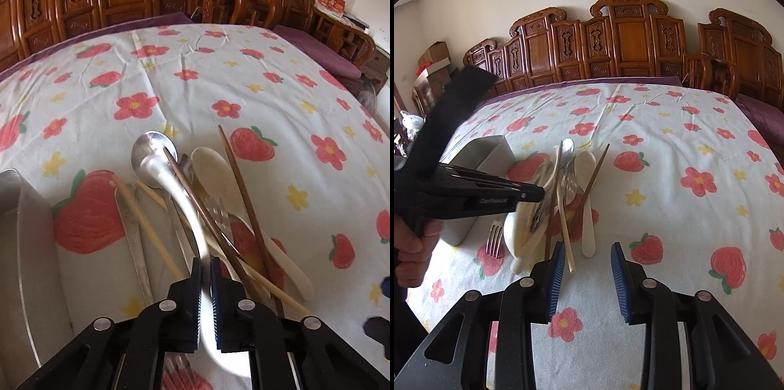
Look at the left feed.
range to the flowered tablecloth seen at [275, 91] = 27.5 cm
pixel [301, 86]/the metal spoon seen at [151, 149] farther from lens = pixel [301, 86]
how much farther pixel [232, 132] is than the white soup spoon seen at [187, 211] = 7.4 cm
